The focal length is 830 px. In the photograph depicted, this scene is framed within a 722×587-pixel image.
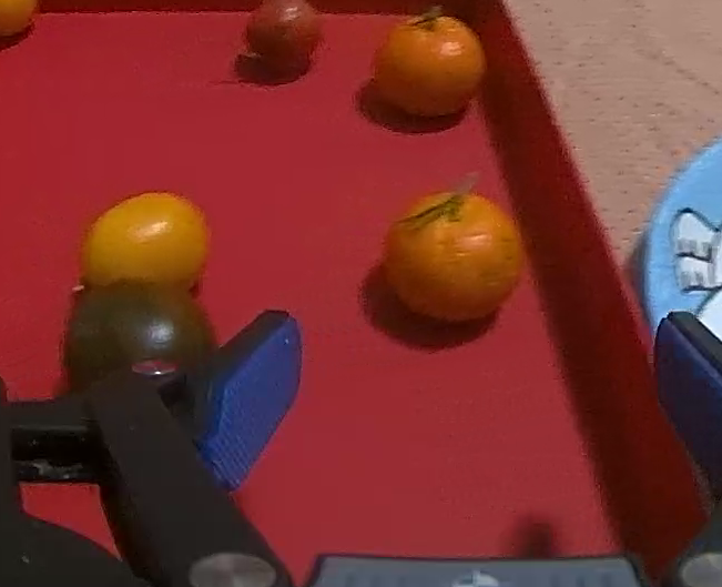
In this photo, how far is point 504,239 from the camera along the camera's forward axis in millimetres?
230

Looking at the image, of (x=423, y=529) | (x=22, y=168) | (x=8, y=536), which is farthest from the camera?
(x=22, y=168)

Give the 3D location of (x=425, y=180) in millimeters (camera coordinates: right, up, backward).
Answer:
(22, 40, -288)

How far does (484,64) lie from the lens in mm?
327

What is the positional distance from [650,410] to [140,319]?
5.00 inches

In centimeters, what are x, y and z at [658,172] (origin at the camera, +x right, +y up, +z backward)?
(11.1, 4.4, -29.6)

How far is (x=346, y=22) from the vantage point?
1.164ft

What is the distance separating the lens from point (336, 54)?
13.33 inches

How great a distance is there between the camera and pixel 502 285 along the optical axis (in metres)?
0.23

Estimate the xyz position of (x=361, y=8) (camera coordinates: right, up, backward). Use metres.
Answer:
(-0.002, 0.128, -0.359)

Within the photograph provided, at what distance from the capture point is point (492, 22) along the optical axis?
32.5 cm

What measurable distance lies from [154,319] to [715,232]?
0.18 metres

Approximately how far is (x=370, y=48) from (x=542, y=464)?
203 mm

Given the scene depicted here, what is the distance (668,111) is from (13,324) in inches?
10.23

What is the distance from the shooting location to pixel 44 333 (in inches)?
9.28

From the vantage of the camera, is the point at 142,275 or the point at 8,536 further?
the point at 142,275

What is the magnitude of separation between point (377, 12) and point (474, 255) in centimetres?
18.0

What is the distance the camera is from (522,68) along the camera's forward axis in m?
0.29

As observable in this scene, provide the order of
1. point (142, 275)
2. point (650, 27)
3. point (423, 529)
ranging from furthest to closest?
point (650, 27), point (142, 275), point (423, 529)

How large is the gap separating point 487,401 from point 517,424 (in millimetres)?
11

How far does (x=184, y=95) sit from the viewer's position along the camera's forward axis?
0.32m

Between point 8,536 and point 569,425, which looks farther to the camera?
point 569,425

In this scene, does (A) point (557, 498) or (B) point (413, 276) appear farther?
(B) point (413, 276)
